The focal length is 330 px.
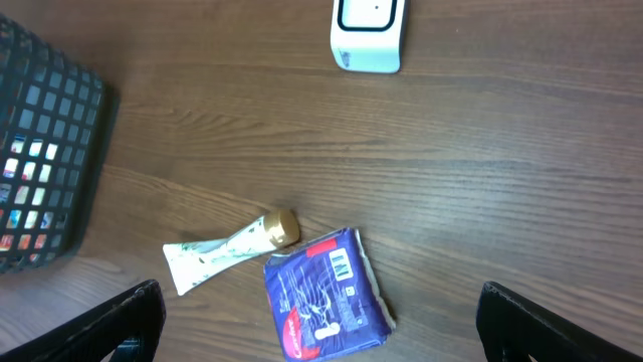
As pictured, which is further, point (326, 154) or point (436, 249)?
point (326, 154)

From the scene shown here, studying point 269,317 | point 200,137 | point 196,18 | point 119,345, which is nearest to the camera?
point 119,345

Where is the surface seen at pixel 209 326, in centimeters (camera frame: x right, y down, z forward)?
(-15.9, 21.4, 47.2)

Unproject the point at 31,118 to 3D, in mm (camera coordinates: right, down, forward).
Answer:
(-430, -92, 483)

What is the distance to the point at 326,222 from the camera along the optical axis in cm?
43.9

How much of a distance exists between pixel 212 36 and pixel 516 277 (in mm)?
581

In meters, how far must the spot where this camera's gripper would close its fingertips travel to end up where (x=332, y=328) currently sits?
0.289

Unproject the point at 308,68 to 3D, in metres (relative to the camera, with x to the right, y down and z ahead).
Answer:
(-0.014, -0.167, 0.492)

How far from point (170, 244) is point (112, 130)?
0.288 m

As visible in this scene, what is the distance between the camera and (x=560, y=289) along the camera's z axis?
33.9cm

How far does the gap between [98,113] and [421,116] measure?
55.4 cm

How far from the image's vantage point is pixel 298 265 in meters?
0.377

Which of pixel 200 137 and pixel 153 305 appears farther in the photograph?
pixel 200 137

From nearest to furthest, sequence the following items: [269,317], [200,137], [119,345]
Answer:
1. [119,345]
2. [269,317]
3. [200,137]

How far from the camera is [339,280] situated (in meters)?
0.360

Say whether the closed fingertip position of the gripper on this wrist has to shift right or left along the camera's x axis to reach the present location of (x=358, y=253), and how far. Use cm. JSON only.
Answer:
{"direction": "right", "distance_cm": 4.5}

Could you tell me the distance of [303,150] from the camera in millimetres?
470

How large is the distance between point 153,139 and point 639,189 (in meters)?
0.673

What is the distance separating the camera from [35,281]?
0.612 metres

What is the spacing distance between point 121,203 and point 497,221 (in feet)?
1.936

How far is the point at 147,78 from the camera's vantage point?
606 mm

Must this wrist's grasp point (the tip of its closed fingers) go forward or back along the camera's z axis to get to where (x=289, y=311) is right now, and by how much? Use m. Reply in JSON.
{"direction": "forward", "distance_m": 0.279}

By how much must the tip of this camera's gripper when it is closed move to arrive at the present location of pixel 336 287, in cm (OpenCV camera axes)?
(2.0, 8.4, 26.5)

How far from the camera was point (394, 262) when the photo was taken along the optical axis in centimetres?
40.0

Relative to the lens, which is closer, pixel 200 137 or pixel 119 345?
pixel 119 345

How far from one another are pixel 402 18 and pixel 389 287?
323 millimetres

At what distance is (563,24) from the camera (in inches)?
15.10
